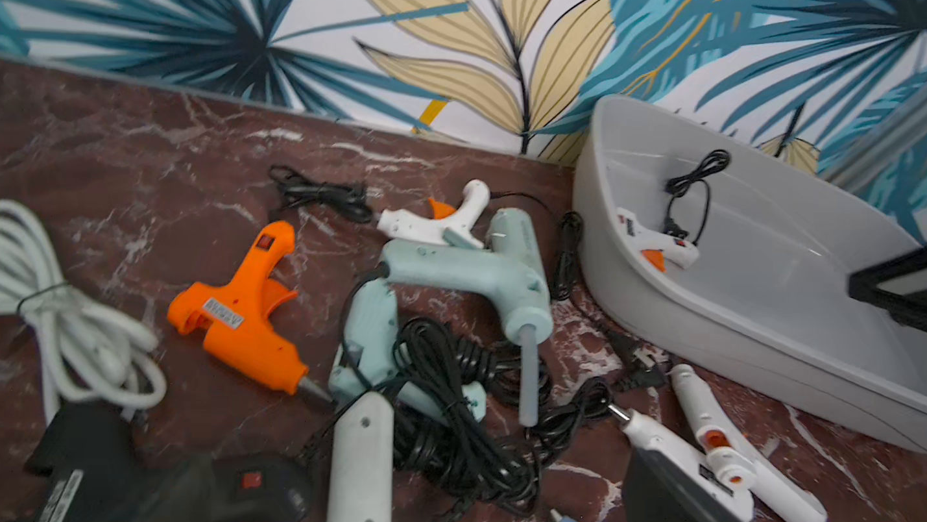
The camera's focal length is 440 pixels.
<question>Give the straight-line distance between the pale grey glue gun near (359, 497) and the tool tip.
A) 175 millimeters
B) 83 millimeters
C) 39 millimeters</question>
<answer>A</answer>
